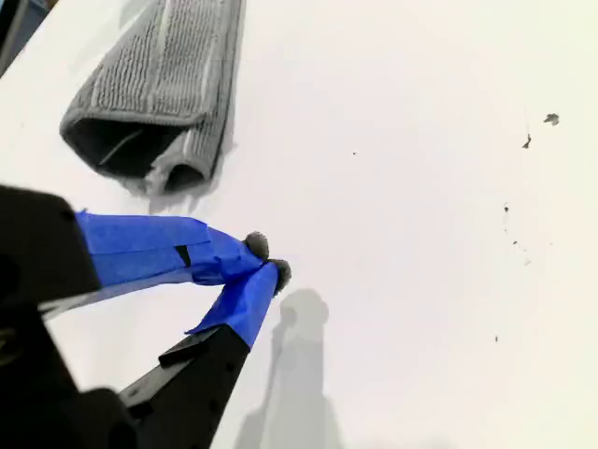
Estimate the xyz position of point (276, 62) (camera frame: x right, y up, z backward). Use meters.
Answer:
(-0.015, 0.093, -0.244)

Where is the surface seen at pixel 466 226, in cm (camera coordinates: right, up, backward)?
(5.5, -0.1, -14.1)

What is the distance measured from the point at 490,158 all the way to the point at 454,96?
0.031 meters

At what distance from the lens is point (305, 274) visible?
17.8cm

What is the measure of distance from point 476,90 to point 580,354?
3.73 inches

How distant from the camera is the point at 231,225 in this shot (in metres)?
0.220

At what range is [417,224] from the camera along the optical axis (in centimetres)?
15.3

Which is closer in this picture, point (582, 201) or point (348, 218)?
point (582, 201)

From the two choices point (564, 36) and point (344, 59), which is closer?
point (564, 36)

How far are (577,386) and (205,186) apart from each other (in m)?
0.198

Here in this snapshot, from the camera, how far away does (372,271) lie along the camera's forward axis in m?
0.158

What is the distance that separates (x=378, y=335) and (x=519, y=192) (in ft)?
0.217

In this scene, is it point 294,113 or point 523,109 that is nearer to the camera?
point 523,109

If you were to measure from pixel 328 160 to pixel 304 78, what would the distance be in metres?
0.058

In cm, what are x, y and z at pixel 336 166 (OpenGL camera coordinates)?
(1.5, 2.5, -18.7)

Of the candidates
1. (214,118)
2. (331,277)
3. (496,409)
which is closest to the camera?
(496,409)

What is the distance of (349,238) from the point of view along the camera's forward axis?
0.555ft

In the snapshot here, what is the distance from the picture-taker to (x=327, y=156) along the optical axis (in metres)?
0.192

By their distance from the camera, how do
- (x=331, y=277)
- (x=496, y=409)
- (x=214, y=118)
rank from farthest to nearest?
1. (x=214, y=118)
2. (x=331, y=277)
3. (x=496, y=409)

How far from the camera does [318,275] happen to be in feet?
0.569

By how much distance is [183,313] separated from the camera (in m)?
0.220

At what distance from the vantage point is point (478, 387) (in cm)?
12.4

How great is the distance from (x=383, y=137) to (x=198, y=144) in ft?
0.355
